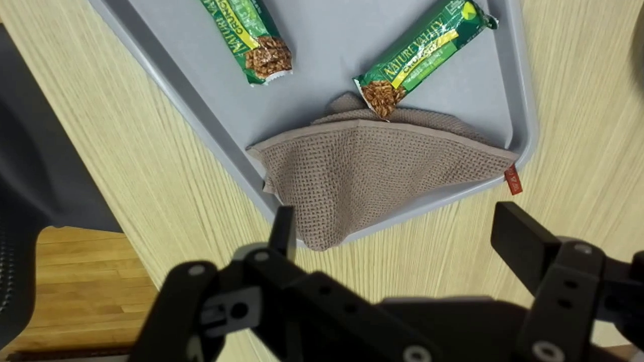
the spot at (56, 271) distance from lens = 148.2cm
the spot at (45, 267) distance from viewpoint = 146.3cm
range offset the spot at (101, 286) behind the spot at (570, 222) = 106.6cm
estimated depth of the spot at (227, 307) = 10.2cm
the spot at (570, 222) ↔ the spot at (26, 317) distance = 87.7cm
depth gap the spot at (26, 317) vs the spot at (518, 35) = 32.1cm
